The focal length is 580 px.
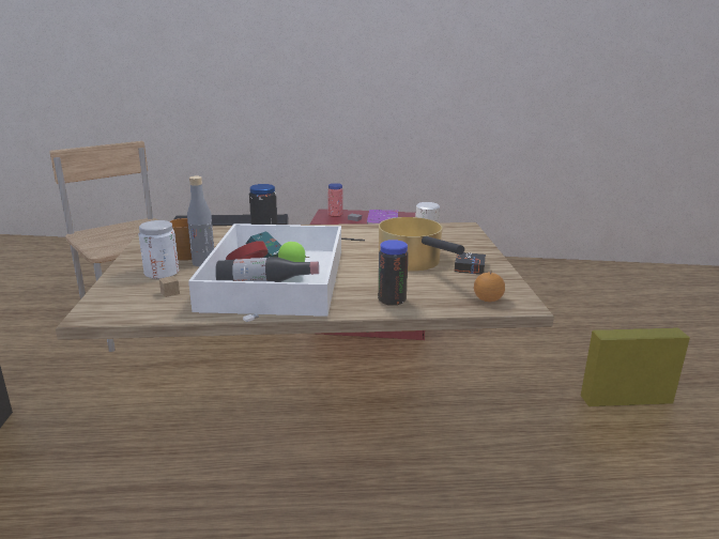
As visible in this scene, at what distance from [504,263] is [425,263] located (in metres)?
0.225

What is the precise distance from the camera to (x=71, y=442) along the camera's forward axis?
2064mm

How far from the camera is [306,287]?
1247 mm

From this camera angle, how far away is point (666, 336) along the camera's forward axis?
219.0 centimetres

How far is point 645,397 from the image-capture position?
7.485 feet

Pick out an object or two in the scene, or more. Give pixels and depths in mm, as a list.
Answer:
- box (470, 263): 1491 mm
- block (169, 286): 1350 mm
- bottle (199, 224): 1485 mm

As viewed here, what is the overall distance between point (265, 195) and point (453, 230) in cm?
58.7

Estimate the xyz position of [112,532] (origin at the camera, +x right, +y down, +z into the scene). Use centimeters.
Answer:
(-71.9, 76.6, 169.8)

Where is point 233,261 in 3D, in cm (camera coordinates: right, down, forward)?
(-28.7, -1.8, 132.9)

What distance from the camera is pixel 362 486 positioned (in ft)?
6.161

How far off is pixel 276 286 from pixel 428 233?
541mm

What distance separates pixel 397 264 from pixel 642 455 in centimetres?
134.1

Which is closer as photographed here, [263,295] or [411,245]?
[263,295]

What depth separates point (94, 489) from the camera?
1.855 metres

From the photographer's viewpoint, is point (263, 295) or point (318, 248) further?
point (318, 248)

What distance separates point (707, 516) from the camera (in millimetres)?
1774

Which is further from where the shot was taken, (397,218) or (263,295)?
(397,218)

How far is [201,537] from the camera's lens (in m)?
1.683
